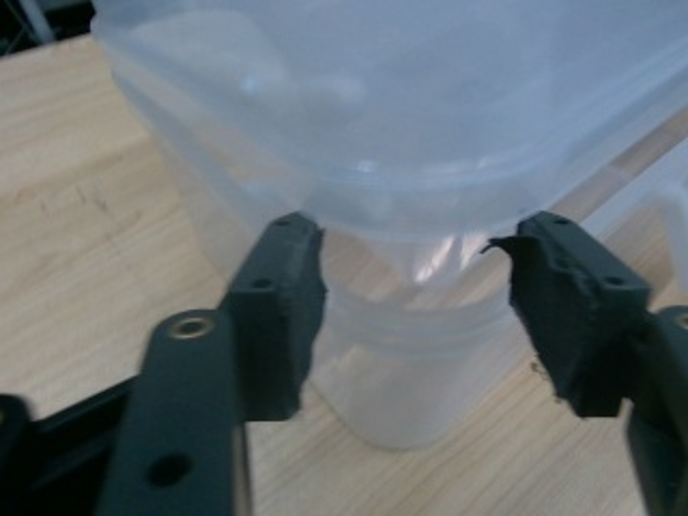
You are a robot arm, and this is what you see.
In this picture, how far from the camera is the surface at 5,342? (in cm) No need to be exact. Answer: 23 centimeters
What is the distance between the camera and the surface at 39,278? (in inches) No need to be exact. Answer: 10 inches
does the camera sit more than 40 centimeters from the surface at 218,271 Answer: no
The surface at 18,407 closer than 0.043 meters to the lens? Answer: no
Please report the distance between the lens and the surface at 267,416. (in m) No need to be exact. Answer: 0.09 meters
